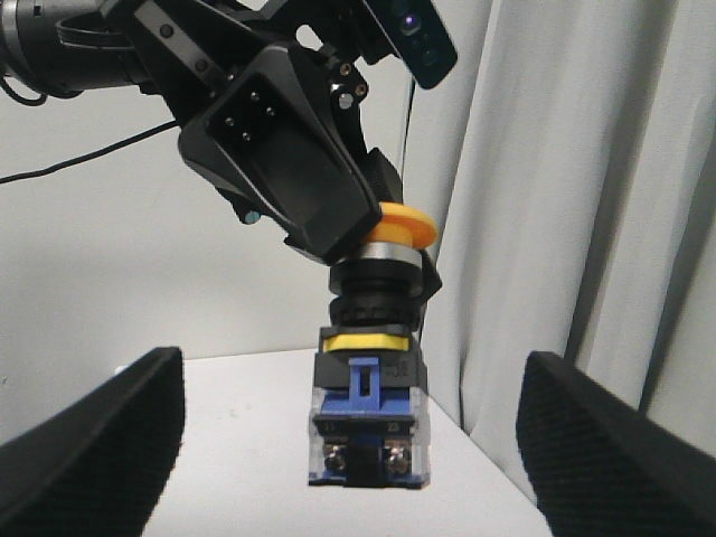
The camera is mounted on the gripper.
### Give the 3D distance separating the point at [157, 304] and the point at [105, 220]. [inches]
6.1 in.

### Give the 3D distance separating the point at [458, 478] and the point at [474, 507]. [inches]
2.0 in.

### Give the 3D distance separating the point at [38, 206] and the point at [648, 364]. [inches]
30.6 in.

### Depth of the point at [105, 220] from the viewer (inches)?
31.3 in.

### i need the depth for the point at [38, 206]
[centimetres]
76.0 cm.

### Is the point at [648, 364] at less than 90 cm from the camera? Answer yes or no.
Yes.

